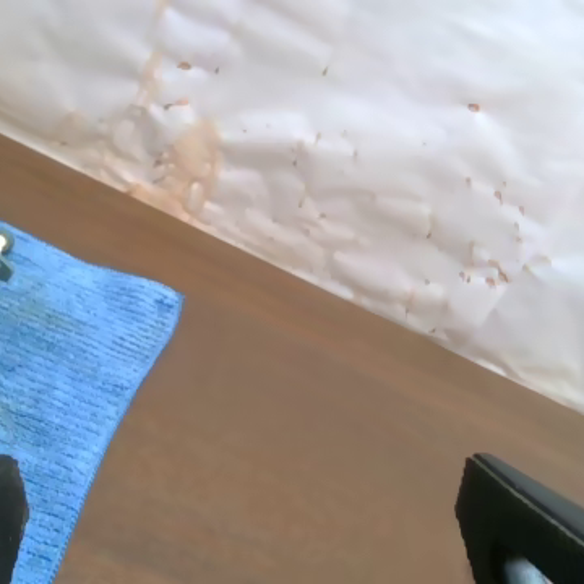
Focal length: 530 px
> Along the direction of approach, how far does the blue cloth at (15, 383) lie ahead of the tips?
7.0 inches
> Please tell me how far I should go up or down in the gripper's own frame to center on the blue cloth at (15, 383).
down by 4.5 inches
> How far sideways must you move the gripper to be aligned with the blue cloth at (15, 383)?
left by 5.5 inches
